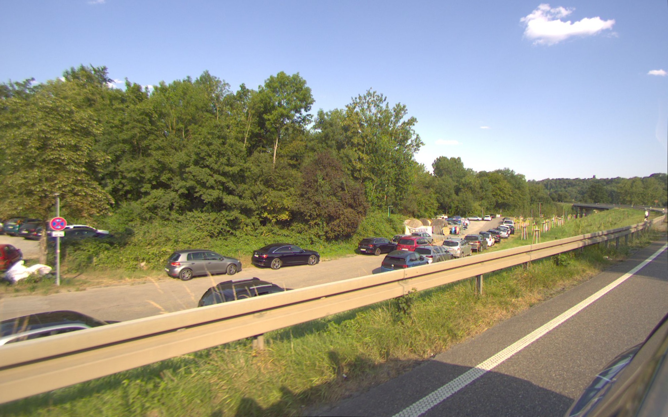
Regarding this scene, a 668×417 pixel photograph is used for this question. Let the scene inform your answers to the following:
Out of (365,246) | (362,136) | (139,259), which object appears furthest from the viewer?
(362,136)

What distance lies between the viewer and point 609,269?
27.2 feet

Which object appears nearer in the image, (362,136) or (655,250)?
(655,250)

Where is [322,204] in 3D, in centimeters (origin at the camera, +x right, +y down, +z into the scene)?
(-64, -2, 3049)

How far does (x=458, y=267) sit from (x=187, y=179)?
69.4ft

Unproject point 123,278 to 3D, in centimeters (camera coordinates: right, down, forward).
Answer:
(-1073, 372, 1797)

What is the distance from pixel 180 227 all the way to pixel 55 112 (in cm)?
1352

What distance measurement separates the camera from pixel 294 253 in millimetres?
22793

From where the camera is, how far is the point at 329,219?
32243 mm

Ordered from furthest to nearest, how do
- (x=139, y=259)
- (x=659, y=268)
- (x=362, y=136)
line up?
1. (x=362, y=136)
2. (x=139, y=259)
3. (x=659, y=268)

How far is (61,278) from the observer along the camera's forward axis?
53.5ft

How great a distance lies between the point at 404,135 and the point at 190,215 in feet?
116

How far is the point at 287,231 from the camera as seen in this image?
108 feet

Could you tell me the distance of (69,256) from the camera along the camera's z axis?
65.2 feet

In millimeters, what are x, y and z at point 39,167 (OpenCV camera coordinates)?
(-14079, -1741, 16783)

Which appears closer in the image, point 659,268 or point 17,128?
point 659,268

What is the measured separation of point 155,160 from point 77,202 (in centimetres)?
1207

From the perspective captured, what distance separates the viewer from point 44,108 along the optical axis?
651 inches

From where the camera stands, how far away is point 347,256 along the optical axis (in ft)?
91.2

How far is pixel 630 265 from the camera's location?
8.66 metres

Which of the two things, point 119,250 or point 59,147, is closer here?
point 59,147

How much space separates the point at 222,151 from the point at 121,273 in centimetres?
1245

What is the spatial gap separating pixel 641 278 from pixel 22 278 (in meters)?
22.2
